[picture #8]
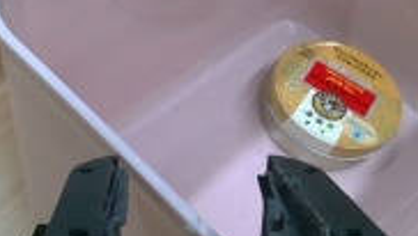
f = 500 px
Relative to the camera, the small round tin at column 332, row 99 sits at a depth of 26.7 centimetres.
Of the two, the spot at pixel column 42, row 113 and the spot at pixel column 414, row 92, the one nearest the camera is the spot at pixel column 42, row 113.
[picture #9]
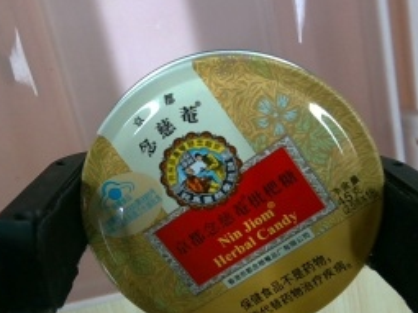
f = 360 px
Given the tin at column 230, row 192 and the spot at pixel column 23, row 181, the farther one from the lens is the spot at pixel column 23, row 181.
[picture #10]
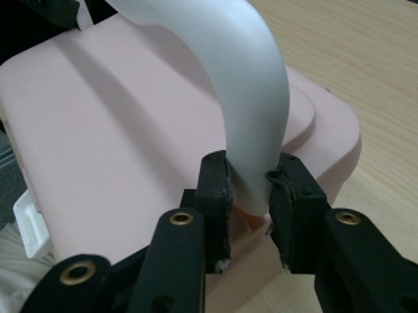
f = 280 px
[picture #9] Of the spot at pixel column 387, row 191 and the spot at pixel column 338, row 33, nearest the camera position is the spot at pixel column 387, row 191.
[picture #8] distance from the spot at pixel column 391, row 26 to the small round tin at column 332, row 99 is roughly 5.9 centimetres
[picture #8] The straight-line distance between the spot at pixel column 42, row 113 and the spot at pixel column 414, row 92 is 23.8 centimetres.
